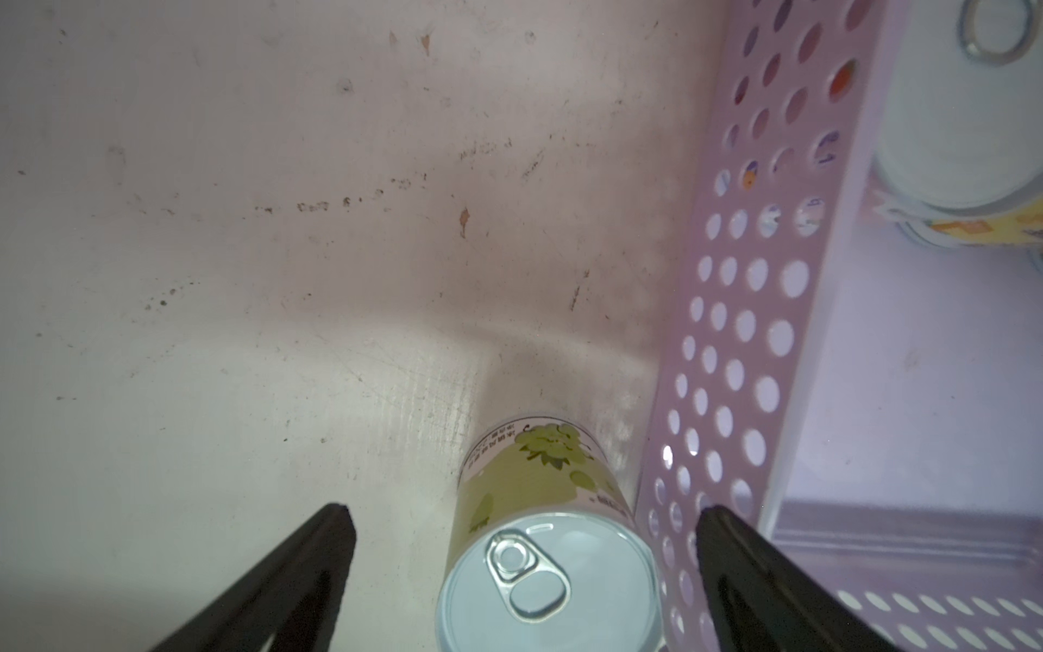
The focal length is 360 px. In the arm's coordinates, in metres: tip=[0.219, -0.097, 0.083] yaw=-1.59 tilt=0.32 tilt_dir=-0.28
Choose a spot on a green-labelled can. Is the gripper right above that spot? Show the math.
Green-labelled can: at (541, 495)
Where the gripper would land: (509, 412)
Gap right in the image ≈ 0.007 m
Gap up in the image ≈ -0.005 m
Image right, in the arm's axes = (cos(yaw), sin(yaw)) = (cos(-1.59), sin(-1.59)) = (-0.019, -1.000)
Image up, in the arm's axes = (-sin(yaw), cos(yaw)) = (1.000, -0.019)
Move = gap right · image right + gap up · image up = 0.007 · (-0.019, -1.000) + (-0.005) · (1.000, -0.019) = (-0.005, -0.007) m
Target = tip + move = (0.219, -0.097) + (-0.005, -0.007) = (0.214, -0.104) m
Distance to move = √((-0.005)² + (-0.007)²) = 0.009 m
Lined up (within 0.02 m)? 0.009 < 0.02, so yes
